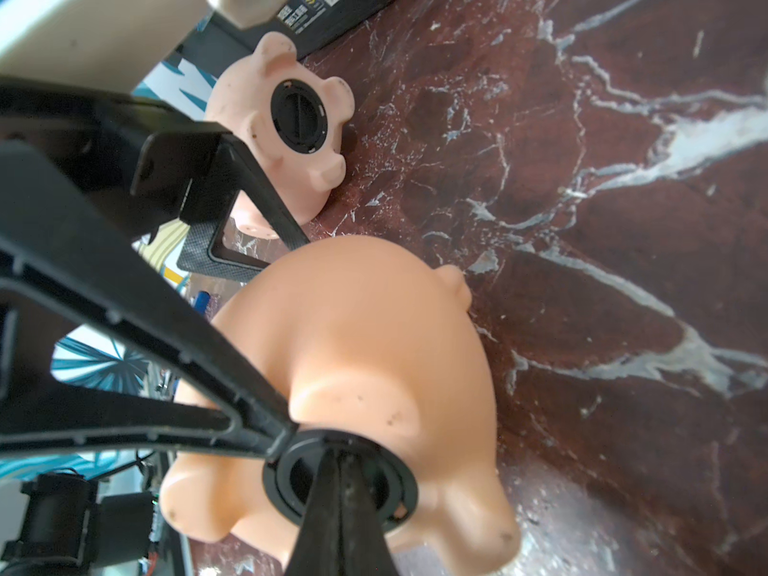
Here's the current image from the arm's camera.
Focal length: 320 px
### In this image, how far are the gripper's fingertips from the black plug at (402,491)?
around 2 cm

